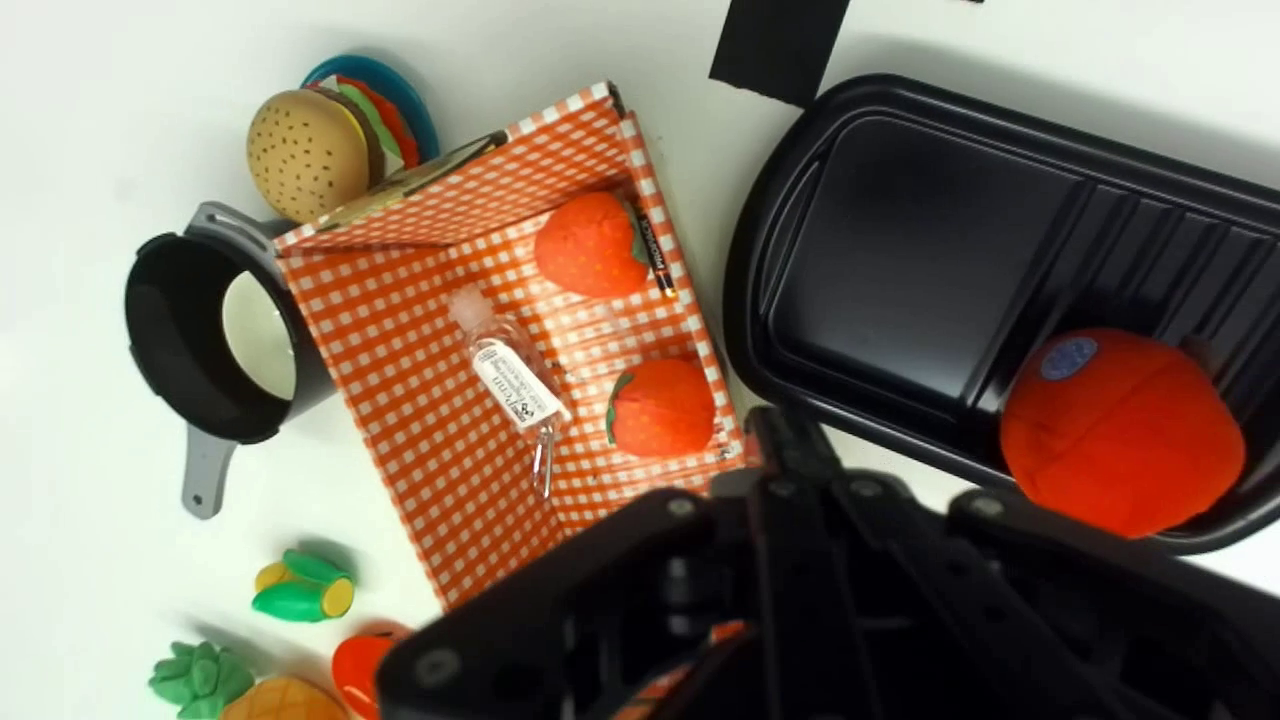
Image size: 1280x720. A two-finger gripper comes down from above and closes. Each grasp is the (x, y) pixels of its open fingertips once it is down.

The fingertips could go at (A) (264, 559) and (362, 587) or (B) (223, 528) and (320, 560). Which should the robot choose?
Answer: A

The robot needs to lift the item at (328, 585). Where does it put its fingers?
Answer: [[266, 560], [361, 589]]

